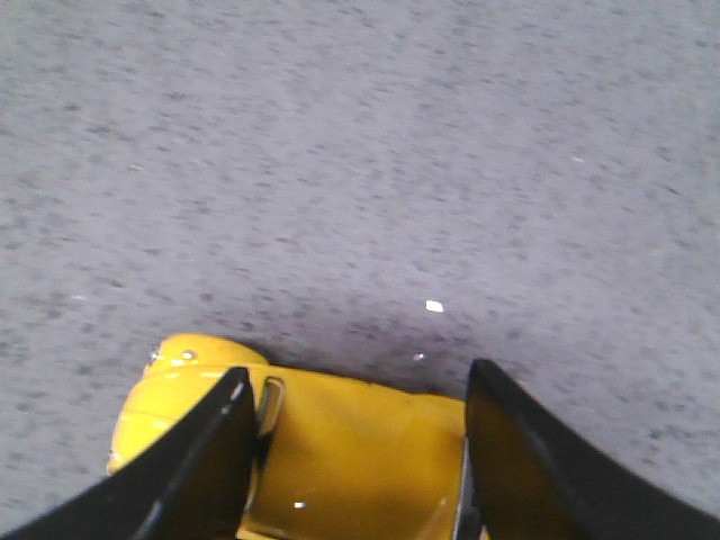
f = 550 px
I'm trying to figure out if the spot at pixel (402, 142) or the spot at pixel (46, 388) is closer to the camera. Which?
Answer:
The spot at pixel (46, 388).
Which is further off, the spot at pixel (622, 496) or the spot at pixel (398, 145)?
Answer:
The spot at pixel (398, 145).
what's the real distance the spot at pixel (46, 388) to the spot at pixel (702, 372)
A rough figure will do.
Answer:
Approximately 19 centimeters.
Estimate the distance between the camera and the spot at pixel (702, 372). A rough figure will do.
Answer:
Approximately 17 centimeters.
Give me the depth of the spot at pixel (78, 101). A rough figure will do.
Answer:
Approximately 18 centimeters.
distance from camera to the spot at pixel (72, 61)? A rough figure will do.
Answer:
Approximately 18 centimeters.
